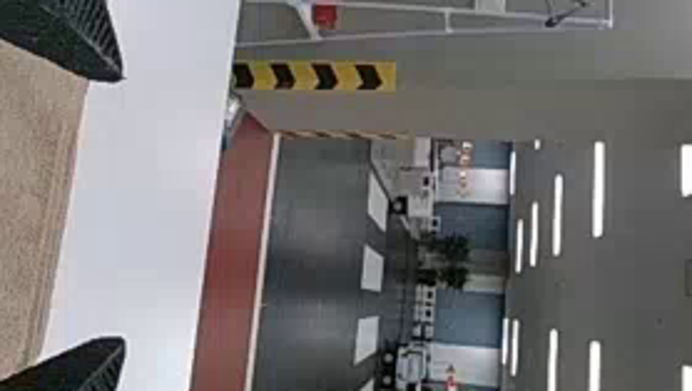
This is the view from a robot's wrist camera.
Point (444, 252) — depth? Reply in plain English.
About 13.00 meters from the camera.

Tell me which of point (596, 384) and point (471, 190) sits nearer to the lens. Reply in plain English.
Point (596, 384), it seems.

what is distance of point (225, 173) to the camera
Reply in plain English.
Point (225, 173) sits about 2.77 meters away.

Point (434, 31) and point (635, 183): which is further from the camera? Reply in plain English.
That would be point (635, 183).

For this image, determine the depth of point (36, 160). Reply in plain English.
0.33 meters, roughly.

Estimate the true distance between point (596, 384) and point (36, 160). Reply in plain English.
That's roughly 6.54 meters.

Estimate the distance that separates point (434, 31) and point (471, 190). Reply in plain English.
Straight line: 11.31 meters.

